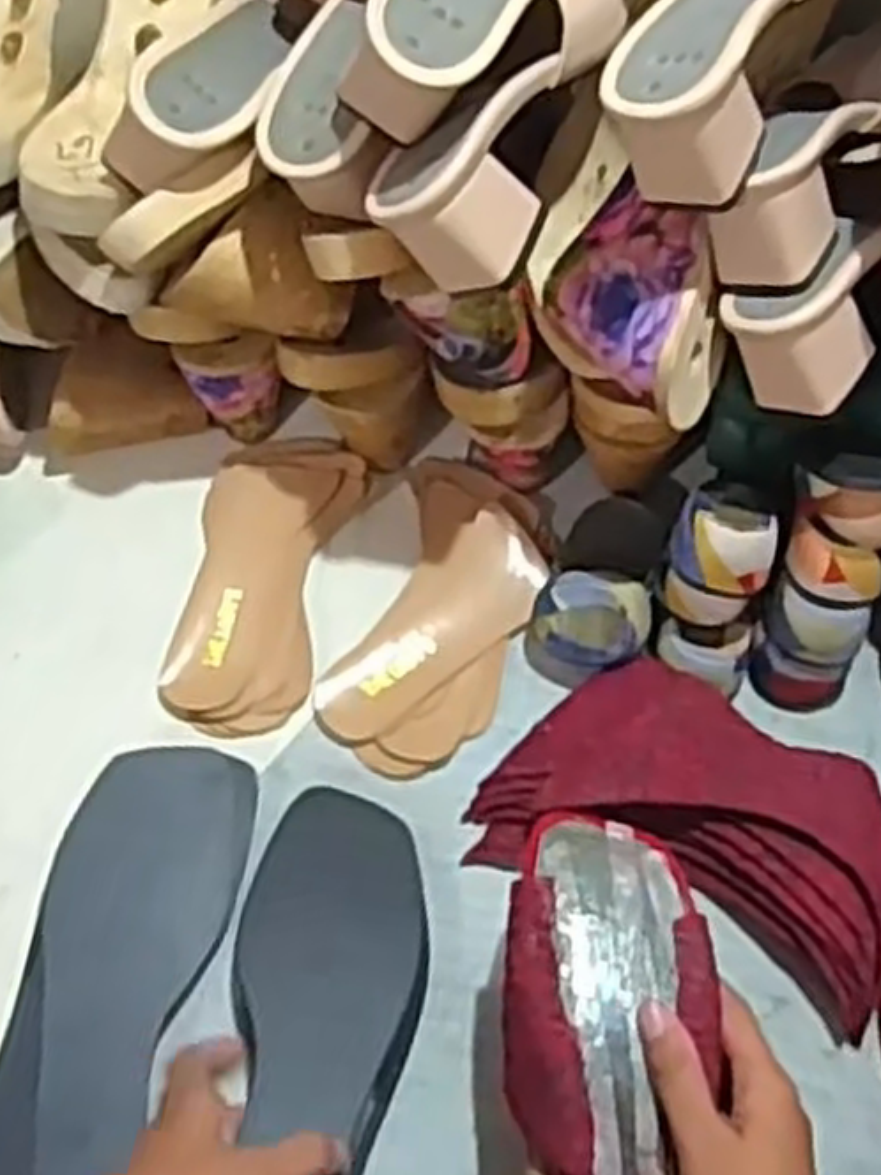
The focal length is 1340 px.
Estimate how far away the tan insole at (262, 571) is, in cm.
76.1
